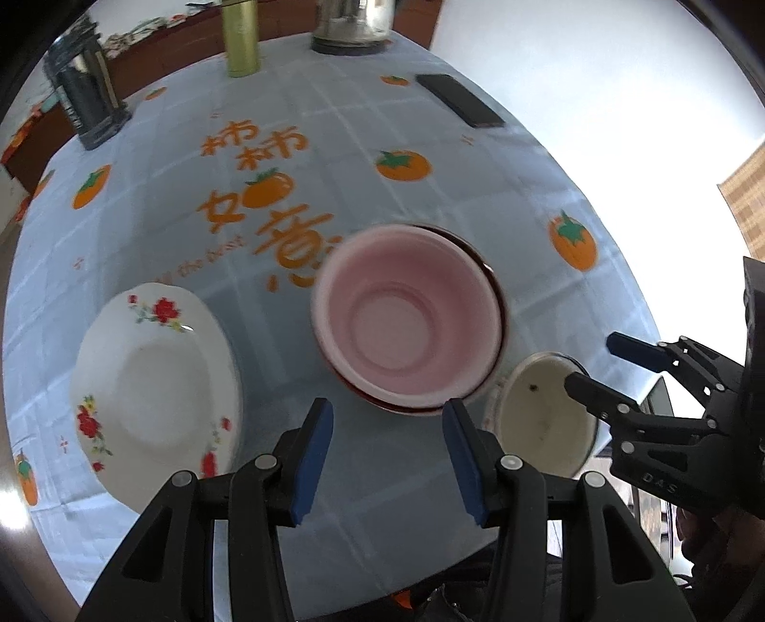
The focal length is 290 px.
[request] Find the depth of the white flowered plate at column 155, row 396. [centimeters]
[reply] 17.8 cm
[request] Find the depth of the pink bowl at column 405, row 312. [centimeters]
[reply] 22.7 cm
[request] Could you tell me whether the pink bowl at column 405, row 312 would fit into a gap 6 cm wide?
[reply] nope
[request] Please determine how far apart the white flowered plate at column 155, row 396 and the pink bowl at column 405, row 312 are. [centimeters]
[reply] 21.6 cm
